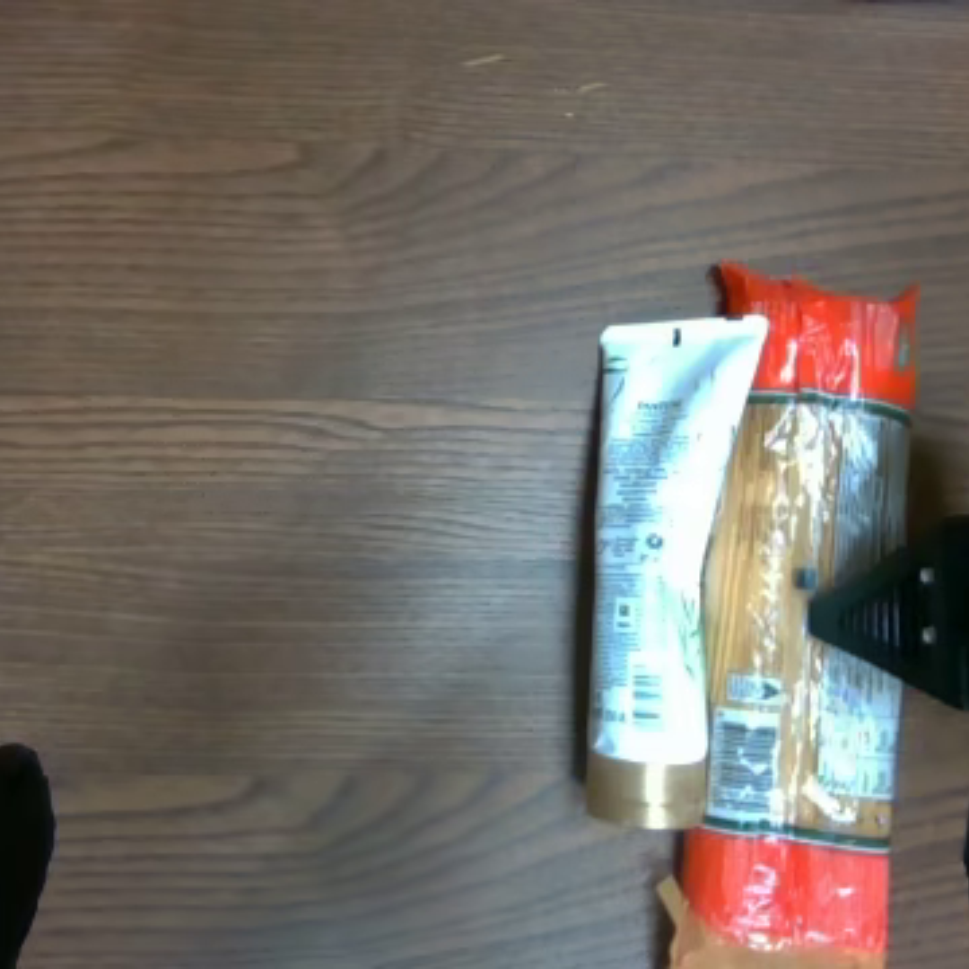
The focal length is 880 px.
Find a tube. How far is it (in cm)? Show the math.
Position in the image: (679, 364)
Endpoints: (666, 828), (684, 322)
Span in pixels = sqrt((684 - 666)^2 + (828 - 322)^2) = 506 px
True span ≈ 20.8 cm
Distance from the camera = focal length * true span / span in pixels = 880 * 20.8 / 506 = 36.2 cm
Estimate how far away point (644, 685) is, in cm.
33.9
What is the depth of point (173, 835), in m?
0.364
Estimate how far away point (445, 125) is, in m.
0.411
